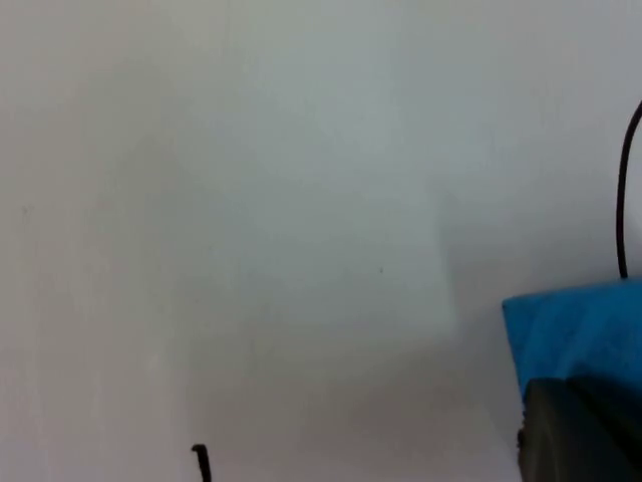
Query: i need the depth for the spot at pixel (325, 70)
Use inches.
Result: Approx. 6.2 inches.
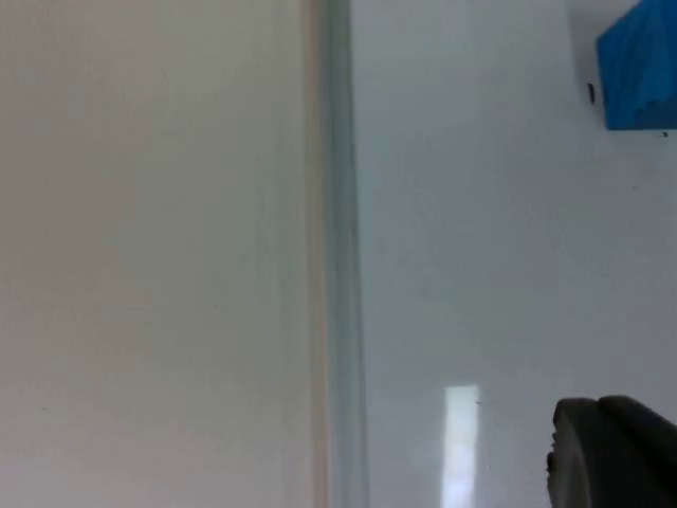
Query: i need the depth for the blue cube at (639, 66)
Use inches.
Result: Approx. 12.2 inches.
